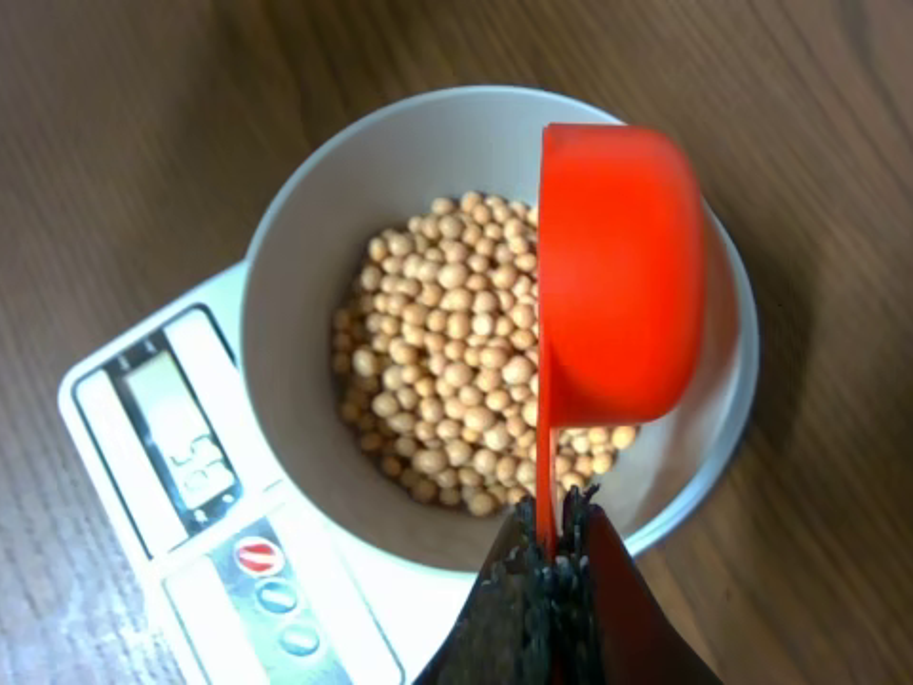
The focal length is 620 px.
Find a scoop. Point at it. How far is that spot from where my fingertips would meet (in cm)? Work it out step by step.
Where the fingertips would meet: pixel (536, 566), depth ≈ 9.5 cm
Scoop: pixel (622, 217), depth ≈ 10.4 cm
Forward = object depth - fingertip depth = 10.4 - 9.5 = 0.9 cm
Right of the fingertips ≈ 1.4 cm
Down from the fingertips ≈ -5.5 cm
Distance = √(forward² + right² + down²) = √(0.9² + 1.4² + (-5.5)²) = 5.7 cm
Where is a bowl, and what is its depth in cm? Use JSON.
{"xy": [449, 143], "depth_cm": 17.1}
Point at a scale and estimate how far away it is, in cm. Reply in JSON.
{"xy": [284, 606], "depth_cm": 19.2}
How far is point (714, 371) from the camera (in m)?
0.152
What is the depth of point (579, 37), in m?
0.262
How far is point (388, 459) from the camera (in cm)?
17.3
